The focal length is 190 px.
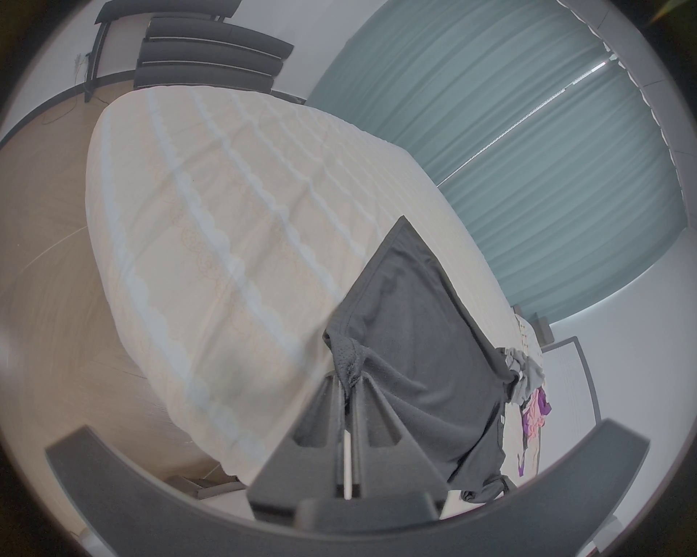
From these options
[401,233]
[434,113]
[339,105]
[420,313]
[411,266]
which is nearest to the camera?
[420,313]

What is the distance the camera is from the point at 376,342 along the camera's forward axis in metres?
0.197

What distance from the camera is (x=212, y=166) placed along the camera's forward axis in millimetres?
161

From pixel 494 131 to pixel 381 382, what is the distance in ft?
5.776

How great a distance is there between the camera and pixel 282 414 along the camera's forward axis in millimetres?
116

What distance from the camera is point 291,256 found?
0.182 meters

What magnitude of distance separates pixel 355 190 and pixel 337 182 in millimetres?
43

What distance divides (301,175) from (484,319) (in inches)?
25.19

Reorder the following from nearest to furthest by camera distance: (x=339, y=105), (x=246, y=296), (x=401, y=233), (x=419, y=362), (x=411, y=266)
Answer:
(x=246, y=296) < (x=419, y=362) < (x=411, y=266) < (x=401, y=233) < (x=339, y=105)

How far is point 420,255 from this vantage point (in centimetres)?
36.4

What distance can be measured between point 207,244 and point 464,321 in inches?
18.68

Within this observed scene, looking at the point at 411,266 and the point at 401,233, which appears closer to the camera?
the point at 411,266

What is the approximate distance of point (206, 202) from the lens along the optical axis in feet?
0.472

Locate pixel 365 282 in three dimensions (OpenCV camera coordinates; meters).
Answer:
(0.020, 0.005, 0.226)

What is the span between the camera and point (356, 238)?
261 millimetres

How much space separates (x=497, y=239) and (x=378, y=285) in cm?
163.2

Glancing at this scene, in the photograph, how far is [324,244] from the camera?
217 millimetres

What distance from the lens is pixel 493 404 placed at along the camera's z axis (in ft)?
1.066

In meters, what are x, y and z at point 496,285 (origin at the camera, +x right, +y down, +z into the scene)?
(0.976, 0.049, 1.037)

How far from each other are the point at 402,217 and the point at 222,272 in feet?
1.150

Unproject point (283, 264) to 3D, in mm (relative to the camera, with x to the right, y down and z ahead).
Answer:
(-62, -13, 173)

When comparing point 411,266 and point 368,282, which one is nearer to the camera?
point 368,282
